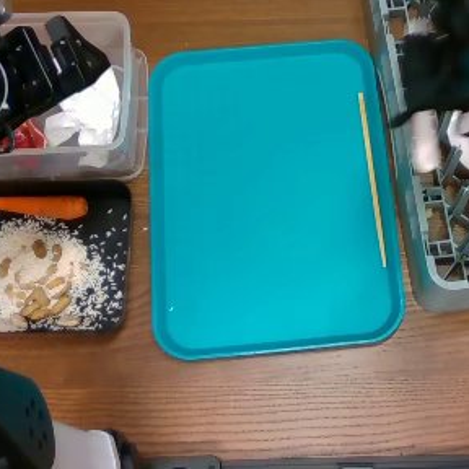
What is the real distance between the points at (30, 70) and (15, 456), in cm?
33.2
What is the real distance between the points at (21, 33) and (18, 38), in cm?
0.6
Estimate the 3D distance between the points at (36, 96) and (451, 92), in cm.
35.5
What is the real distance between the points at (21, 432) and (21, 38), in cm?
33.9
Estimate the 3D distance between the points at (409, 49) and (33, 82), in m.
0.33
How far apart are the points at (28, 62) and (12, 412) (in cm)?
31.5
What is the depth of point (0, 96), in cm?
61.5
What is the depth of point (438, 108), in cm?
66.2
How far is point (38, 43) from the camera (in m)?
0.64
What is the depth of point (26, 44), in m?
0.63
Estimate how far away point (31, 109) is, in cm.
64.9
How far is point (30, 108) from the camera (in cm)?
64.1
